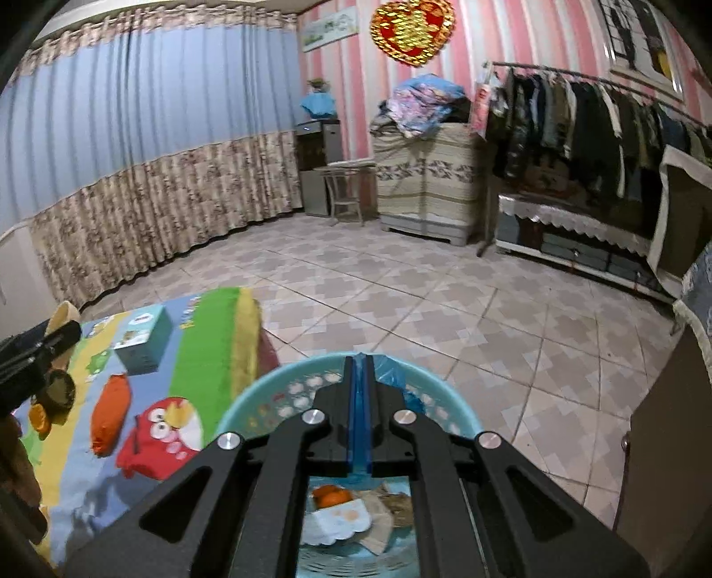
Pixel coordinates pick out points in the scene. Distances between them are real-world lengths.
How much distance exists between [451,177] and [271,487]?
1.89 metres

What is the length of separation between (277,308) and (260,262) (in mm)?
653

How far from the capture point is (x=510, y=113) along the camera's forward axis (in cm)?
116.8

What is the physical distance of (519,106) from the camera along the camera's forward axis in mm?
1097

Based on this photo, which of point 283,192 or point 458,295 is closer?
point 458,295

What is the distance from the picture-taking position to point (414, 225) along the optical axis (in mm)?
1987

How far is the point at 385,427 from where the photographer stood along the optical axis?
0.08 m

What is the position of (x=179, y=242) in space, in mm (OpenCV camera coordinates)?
(-1635, -454, 2115)

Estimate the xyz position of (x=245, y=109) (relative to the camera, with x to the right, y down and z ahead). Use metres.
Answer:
(-1.101, -1.804, 2.108)

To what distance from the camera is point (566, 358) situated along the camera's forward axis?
33.21 inches

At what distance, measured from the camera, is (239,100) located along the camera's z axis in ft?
6.61

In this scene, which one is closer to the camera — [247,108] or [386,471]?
[386,471]

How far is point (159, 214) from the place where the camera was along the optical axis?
1.86m

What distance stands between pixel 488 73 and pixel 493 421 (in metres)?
1.90

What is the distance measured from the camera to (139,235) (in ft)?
5.78

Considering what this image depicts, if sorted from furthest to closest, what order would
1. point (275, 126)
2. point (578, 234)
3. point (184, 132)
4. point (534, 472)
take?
point (275, 126) → point (184, 132) → point (578, 234) → point (534, 472)

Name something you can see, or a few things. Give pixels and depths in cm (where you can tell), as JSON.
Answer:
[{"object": "covered cabinet", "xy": [427, 187], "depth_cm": 176.5}, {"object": "mat", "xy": [209, 338], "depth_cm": 37.3}, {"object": "clothes rack", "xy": [579, 120]}, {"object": "orange packet", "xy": [109, 420]}, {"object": "crumpled blue plastic bag", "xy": [390, 371]}, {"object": "teal box", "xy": [143, 340], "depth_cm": 29.6}]

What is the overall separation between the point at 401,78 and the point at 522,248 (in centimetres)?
176.1
